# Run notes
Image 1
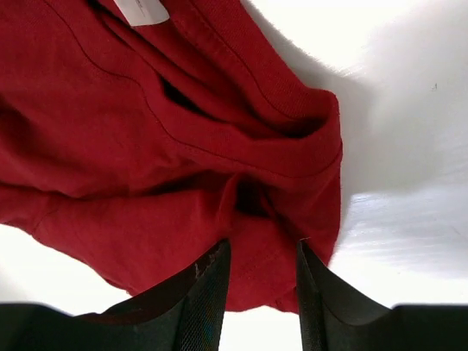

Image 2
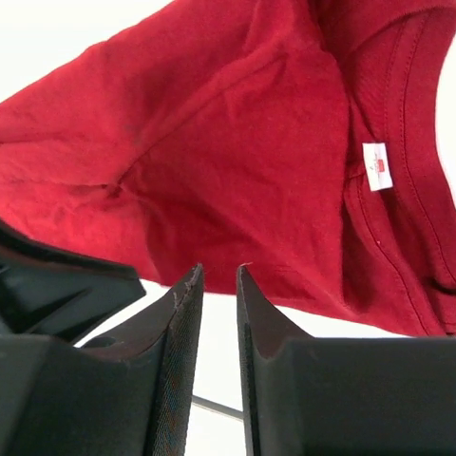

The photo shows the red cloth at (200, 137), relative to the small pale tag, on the left.
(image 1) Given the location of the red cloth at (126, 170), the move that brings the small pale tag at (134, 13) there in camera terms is 2.7cm to the left, 5.4cm down and 5.6cm forward.
